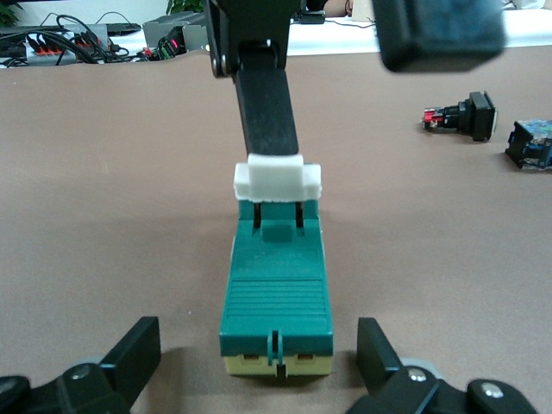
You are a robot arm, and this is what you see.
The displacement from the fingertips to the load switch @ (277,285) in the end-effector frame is 1.0 cm right, 3.3 cm up and 2.1 cm back.
